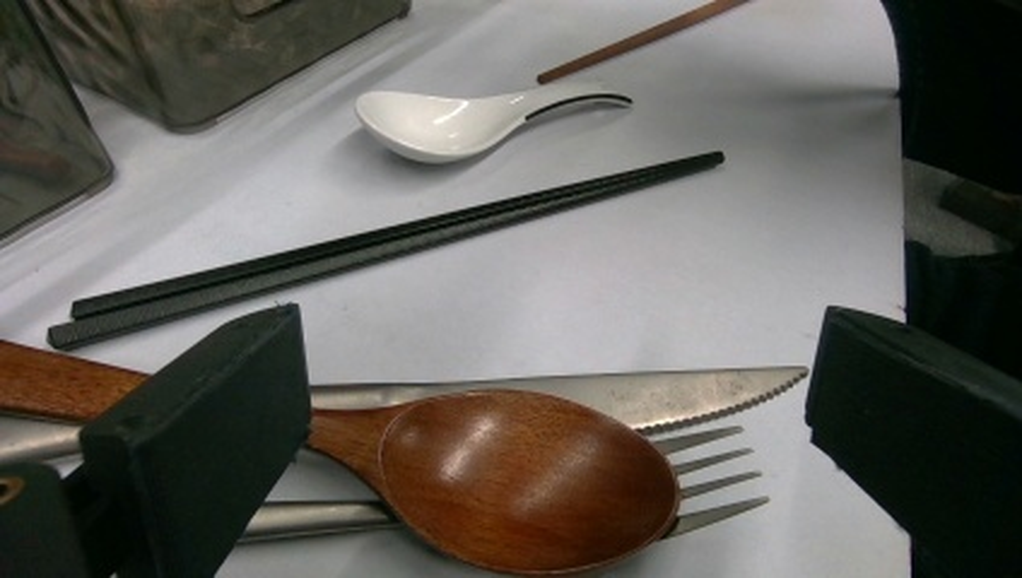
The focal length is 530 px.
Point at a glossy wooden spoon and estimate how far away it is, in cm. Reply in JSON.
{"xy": [524, 480], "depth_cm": 11.7}
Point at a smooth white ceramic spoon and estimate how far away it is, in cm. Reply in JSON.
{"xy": [437, 128], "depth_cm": 20.4}
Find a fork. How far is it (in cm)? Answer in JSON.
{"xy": [285, 518], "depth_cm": 11.4}
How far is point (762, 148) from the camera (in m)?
0.245
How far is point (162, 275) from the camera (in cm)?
15.5
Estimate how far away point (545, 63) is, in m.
0.268
